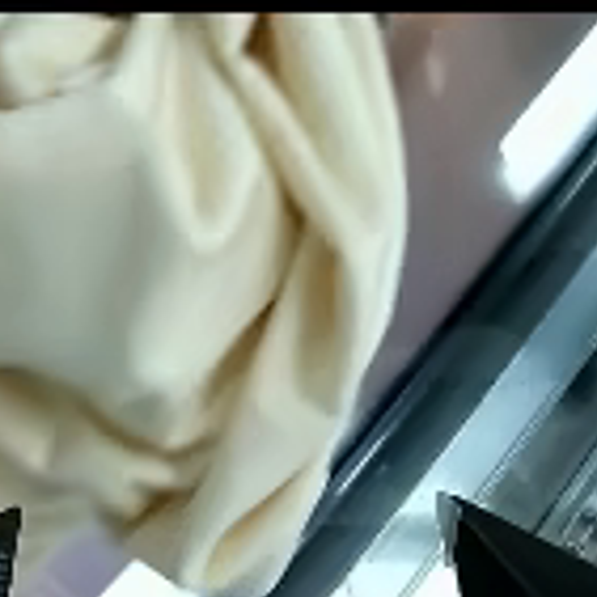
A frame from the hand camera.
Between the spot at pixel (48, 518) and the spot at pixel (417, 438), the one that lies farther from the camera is the spot at pixel (417, 438).
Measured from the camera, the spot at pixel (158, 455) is 331 millimeters away.
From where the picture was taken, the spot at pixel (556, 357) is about 502 millimeters away.
